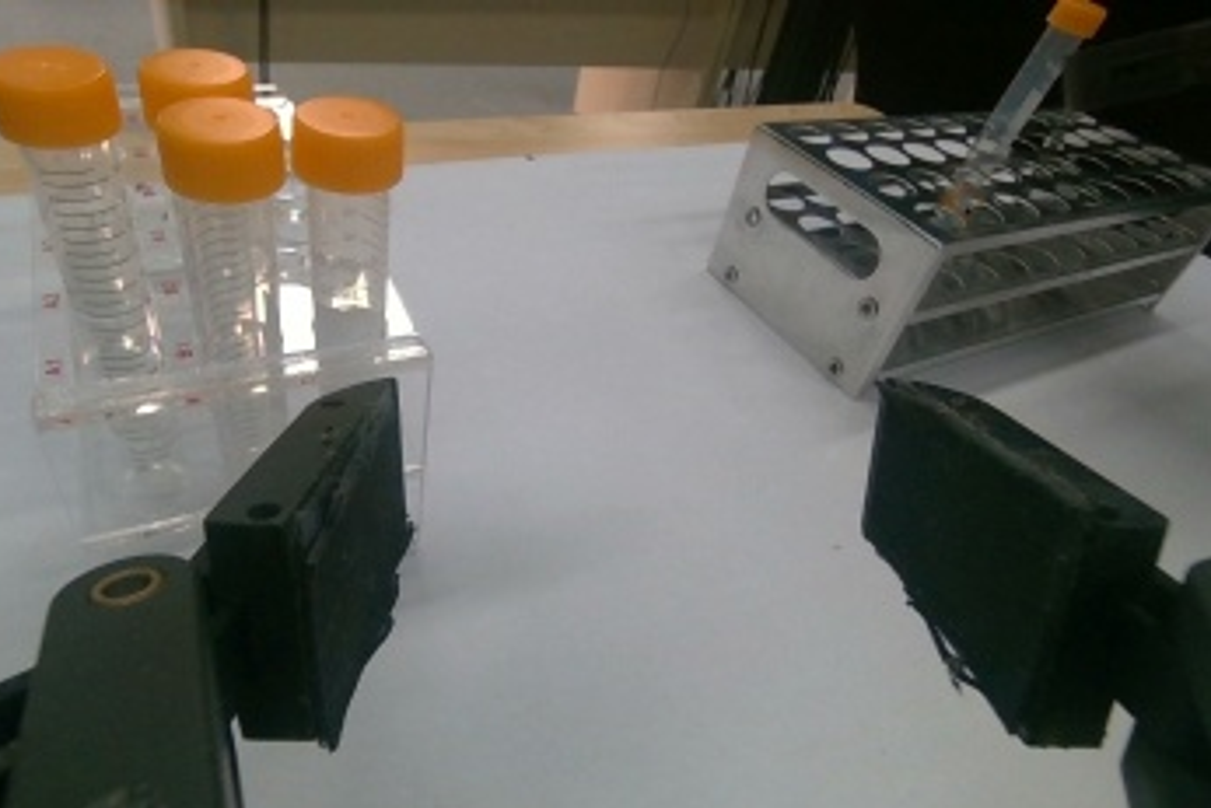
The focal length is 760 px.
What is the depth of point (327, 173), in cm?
14.0
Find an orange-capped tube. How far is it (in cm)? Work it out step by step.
Location: (180, 75)
Edge pixels: (140, 94), (244, 64)
Span in pixels = √((244 − 140)² + (94 − 64)²) = 108 px
True span ≈ 2.0 cm
Depth = focal length × true span ÷ span in pixels = 760 × 2.0 ÷ 108 = 14.1 cm
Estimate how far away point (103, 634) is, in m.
0.061
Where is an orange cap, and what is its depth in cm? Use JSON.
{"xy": [47, 78], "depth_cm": 13.3}
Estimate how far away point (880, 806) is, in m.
0.186
